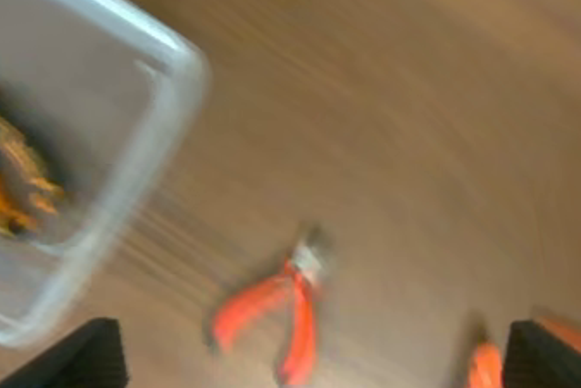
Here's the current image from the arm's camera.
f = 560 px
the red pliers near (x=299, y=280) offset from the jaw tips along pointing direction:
24.8 centimetres
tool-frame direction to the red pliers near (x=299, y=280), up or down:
down
